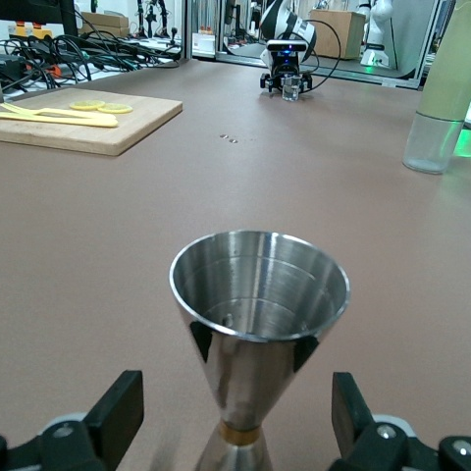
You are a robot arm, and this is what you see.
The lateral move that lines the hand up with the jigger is 1 cm to the right.
